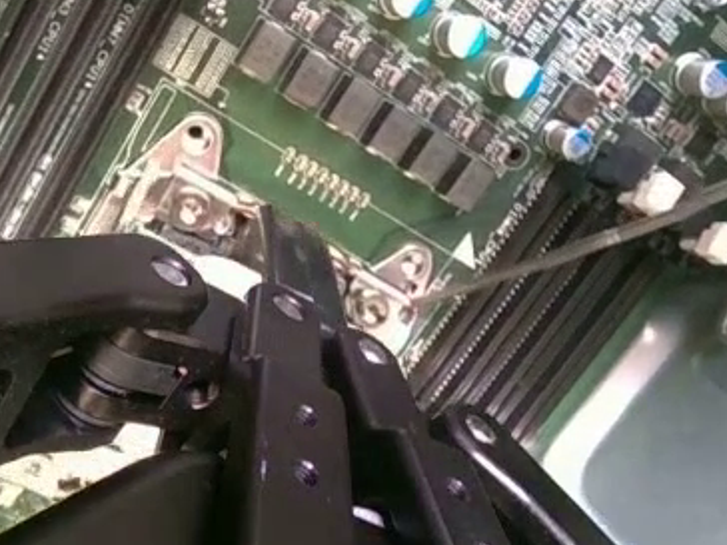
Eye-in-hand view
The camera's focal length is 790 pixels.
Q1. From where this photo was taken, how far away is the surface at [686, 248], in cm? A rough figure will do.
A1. 18 cm

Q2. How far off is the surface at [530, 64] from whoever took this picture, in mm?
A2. 162 mm

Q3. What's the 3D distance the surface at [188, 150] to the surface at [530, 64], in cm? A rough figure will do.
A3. 7 cm

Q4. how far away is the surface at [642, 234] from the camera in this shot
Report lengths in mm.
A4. 184 mm

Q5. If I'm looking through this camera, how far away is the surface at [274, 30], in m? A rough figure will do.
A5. 0.15 m

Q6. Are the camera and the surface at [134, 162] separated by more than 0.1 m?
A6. yes

